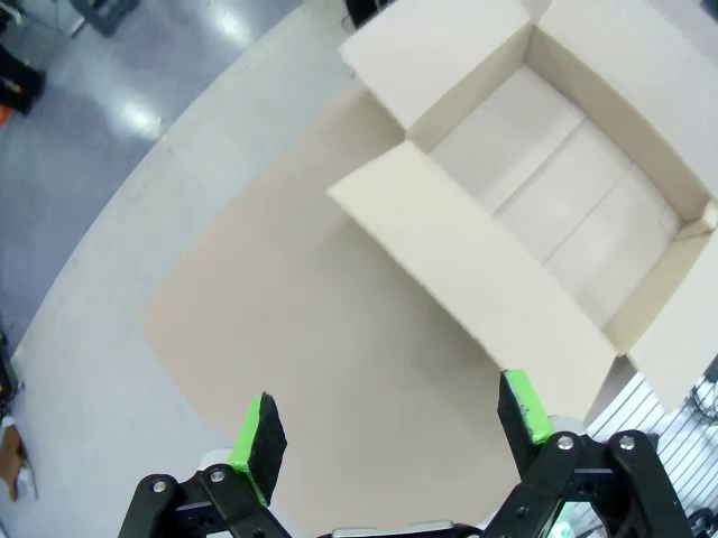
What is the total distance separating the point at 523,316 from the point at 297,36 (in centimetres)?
170.4

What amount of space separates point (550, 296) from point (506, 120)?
0.275 m

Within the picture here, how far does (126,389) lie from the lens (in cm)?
156.7

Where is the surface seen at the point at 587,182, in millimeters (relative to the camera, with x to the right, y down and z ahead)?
(323, -128, 495)

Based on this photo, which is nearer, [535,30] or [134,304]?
[535,30]

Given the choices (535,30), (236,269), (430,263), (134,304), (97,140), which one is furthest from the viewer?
(97,140)

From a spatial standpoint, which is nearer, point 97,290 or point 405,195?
point 405,195

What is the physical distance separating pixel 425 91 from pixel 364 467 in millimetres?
492

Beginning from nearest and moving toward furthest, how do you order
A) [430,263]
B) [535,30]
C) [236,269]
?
[430,263]
[535,30]
[236,269]

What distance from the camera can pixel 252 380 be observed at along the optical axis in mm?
561

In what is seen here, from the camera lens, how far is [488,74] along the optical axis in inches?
18.59

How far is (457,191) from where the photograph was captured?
0.429m

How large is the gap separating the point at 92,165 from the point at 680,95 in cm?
230.9

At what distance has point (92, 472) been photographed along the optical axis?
1572mm

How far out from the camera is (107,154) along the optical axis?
175.2cm

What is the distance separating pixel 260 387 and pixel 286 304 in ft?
0.417

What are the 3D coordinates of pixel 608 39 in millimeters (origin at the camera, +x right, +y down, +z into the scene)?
(322, -299, 385)

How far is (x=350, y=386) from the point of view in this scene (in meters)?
0.534

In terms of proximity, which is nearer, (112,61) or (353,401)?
(353,401)

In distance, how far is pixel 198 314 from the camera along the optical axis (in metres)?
0.587

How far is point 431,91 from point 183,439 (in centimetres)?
160.5

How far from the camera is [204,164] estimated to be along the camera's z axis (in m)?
1.608

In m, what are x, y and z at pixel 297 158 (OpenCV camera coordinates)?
(-0.087, -0.170, 0.578)
